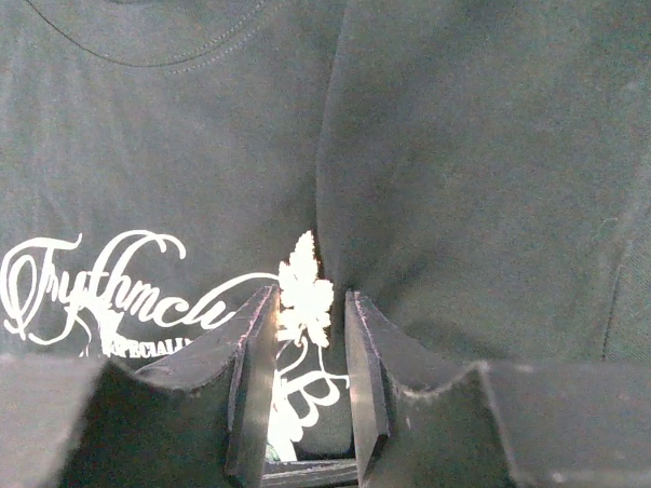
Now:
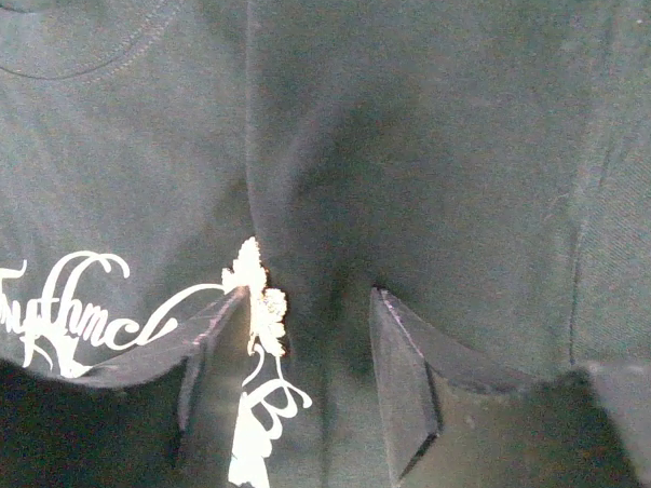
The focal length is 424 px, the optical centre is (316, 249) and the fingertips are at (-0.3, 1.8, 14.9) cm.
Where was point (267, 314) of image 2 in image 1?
[316, 304]
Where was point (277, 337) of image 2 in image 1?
[323, 327]
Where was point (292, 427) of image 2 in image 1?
[328, 414]
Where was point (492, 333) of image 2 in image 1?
[529, 338]
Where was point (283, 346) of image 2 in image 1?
[327, 336]
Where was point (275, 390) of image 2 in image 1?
[316, 380]
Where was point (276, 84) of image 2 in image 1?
[359, 92]
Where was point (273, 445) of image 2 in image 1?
[305, 431]
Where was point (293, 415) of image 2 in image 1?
[331, 403]
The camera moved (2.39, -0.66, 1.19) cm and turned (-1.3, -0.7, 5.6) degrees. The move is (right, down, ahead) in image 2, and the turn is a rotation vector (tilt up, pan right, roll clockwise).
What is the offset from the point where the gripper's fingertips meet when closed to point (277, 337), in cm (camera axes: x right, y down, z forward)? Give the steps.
Same point in image 1: (323, 327)
Lens distortion: small
With the camera's turn undone = (323, 327) rotated by (1.3, 0.7, -5.6) degrees = (335, 316)
Shift in x = 335 - 277 = 58 px
Pixels from centre = 335 - 316 = 19 px
Depth = (focal length · move right - pixels from centre · move ahead) / shift = (424 · 2.39 - 19 · 1.19) / 58 = (1013.36 - 22.61) / 58 = 990.75 / 58 = 17.1 cm
Right of the camera = (x - centre x) · depth / focal length = (277 - 316) · 17.1 / 424 = -1.6 cm
Down from the camera = (y - centre y) · depth / focal length = (337 - 249) · 17.1 / 424 = 3.5 cm
From the fingertips = (right, down, depth) - fingertips = (-1.6, 3.5, 17.1) - (-0.3, 1.8, 14.9) = (-1.3, 1.7, 2.2) cm
Is that point where the fingertips would close? no
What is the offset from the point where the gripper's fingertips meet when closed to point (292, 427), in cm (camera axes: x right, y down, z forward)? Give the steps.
Same point in image 1: (328, 414)
Lens distortion: small
With the camera's turn undone = (328, 414) rotated by (1.3, 0.7, -5.6) degrees = (349, 401)
Shift in x = 349 - 292 = 57 px
Pixels from centre = 349 - 316 = 33 px
Depth = (focal length · move right - pixels from centre · move ahead) / shift = (424 · 2.39 - 33 · 1.19) / 57 = (1013.36 - 39.27) / 57 = 974.09 / 57 = 17.1 cm
Right of the camera = (x - centre x) · depth / focal length = (292 - 316) · 17.1 / 424 = -1.0 cm
Down from the camera = (y - centre y) · depth / focal length = (427 - 249) · 17.1 / 424 = 7.2 cm
From the fingertips = (right, down, depth) - fingertips = (-1.0, 7.2, 17.1) - (-0.3, 1.8, 14.9) = (-0.7, 5.4, 2.2) cm
Is that point where the fingertips would close? no
